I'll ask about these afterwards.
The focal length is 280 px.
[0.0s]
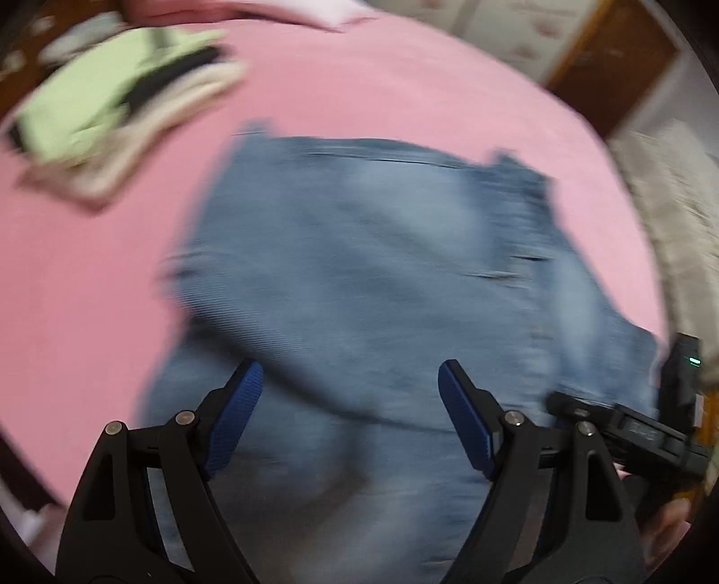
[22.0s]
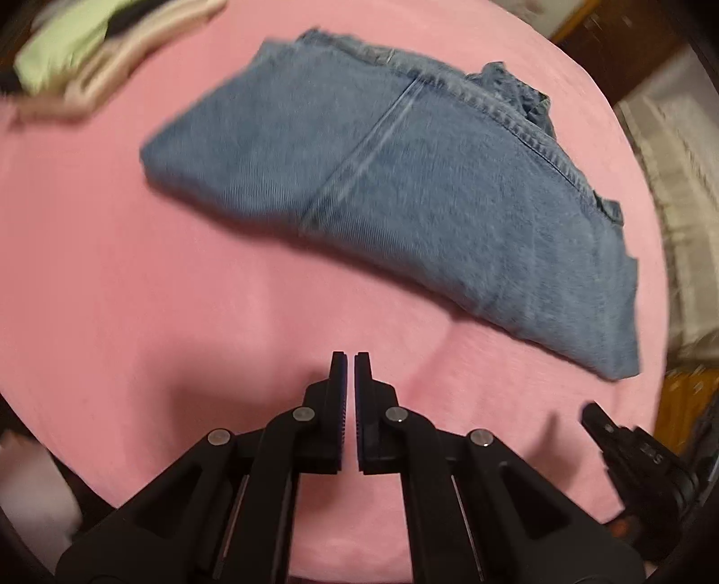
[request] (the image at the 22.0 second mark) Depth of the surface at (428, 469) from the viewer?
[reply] 2.2 in
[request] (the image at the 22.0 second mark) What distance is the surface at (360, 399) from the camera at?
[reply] 3.5 in
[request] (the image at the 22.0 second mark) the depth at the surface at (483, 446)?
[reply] 2.5 in
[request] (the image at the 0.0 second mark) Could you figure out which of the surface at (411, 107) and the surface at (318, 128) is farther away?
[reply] the surface at (411, 107)
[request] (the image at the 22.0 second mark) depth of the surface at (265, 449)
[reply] 2.4 in
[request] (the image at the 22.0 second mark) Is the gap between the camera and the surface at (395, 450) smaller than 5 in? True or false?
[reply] true
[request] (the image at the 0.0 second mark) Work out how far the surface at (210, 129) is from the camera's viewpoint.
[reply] 10.4 in
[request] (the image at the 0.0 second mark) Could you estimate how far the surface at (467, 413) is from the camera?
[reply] 3.3 in
